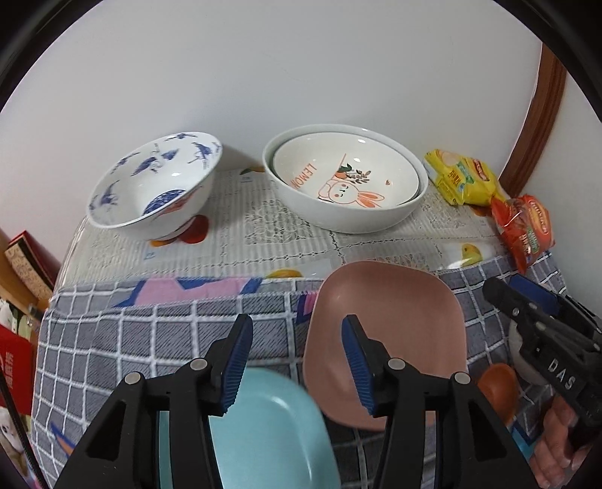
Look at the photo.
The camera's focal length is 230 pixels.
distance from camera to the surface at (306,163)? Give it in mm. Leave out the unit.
305

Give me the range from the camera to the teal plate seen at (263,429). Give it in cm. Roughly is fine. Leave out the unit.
13

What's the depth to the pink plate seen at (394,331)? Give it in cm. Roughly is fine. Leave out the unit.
19

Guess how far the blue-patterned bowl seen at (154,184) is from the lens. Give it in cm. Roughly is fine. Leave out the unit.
28

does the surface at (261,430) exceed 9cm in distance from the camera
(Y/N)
Y.

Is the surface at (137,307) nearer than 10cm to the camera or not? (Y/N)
N.

